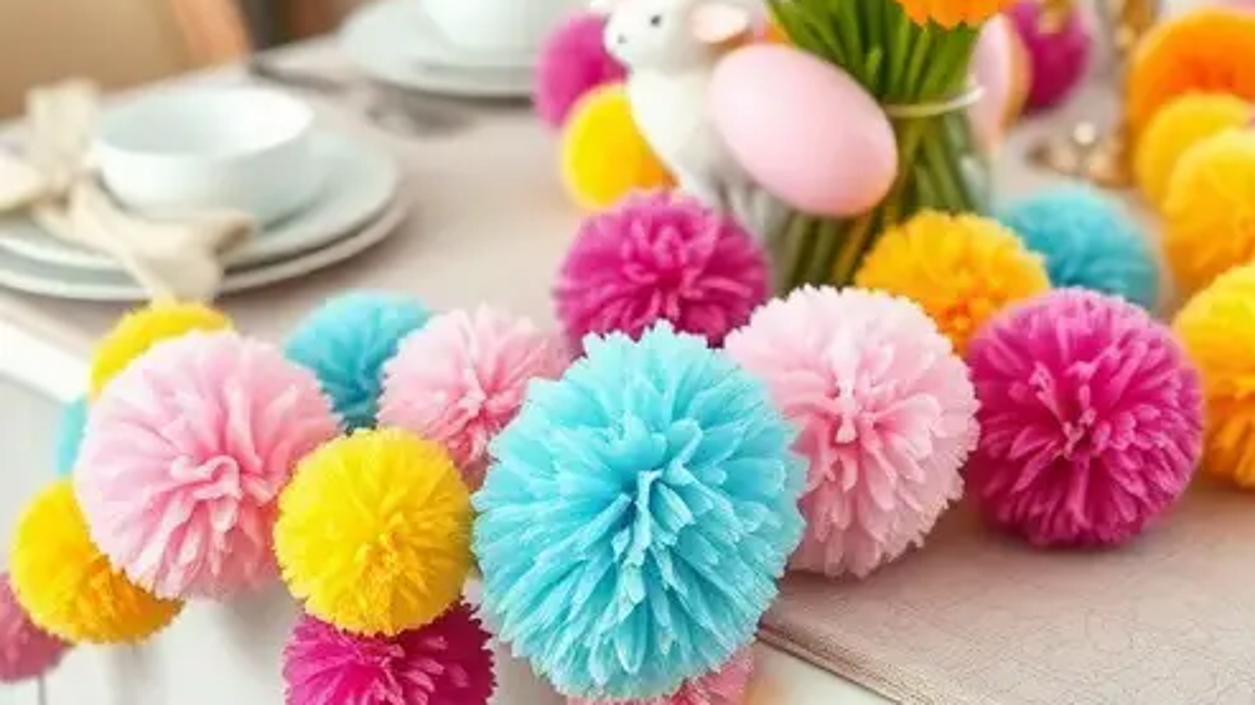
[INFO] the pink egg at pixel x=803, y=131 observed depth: 1.7 meters
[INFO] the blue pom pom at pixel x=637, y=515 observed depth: 1.5 meters
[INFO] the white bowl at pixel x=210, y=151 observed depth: 2.0 meters
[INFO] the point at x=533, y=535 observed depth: 1.5 meters
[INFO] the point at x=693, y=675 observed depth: 1.5 meters
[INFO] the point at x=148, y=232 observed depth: 1.9 meters
